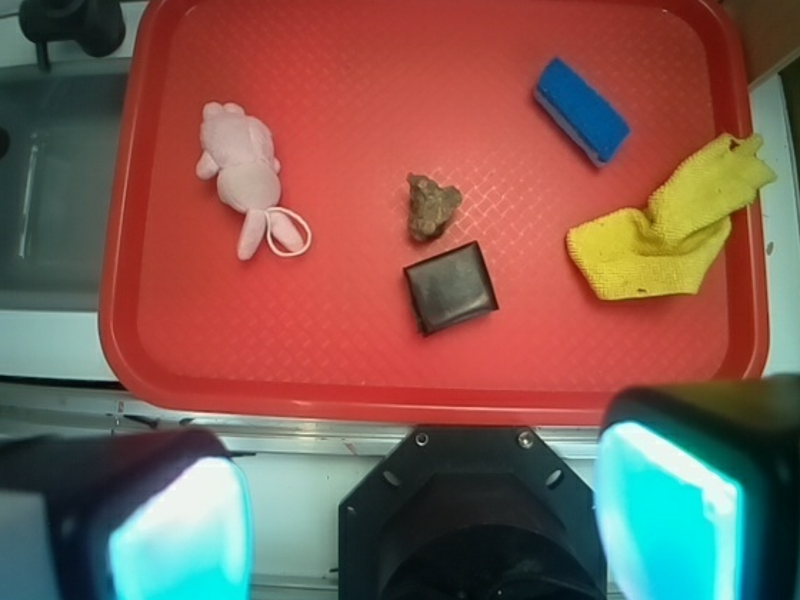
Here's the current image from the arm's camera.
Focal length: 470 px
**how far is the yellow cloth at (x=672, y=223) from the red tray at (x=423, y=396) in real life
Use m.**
0.177 m

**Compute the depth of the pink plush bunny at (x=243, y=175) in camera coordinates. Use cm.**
27.0 cm

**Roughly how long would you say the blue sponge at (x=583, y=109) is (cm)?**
6.8 cm

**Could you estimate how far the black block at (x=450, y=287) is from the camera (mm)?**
273 mm

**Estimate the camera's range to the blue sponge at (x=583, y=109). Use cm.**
29.1 cm

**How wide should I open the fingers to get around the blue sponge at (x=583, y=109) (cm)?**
3.2 cm

